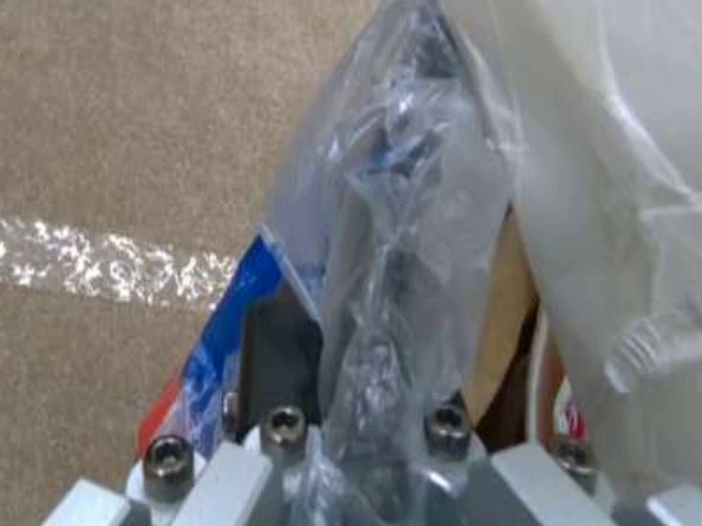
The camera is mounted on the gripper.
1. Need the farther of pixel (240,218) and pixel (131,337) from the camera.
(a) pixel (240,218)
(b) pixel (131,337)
a
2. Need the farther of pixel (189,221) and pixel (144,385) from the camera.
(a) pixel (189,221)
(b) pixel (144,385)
a
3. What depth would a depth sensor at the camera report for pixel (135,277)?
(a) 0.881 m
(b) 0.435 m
b
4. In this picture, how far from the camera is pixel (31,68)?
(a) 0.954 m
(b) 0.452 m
b
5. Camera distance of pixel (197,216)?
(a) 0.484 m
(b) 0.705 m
a
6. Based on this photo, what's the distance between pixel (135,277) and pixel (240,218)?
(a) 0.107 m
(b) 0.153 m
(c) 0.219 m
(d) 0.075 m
a
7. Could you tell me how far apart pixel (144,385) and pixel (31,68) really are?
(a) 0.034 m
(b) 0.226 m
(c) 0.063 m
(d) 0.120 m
b
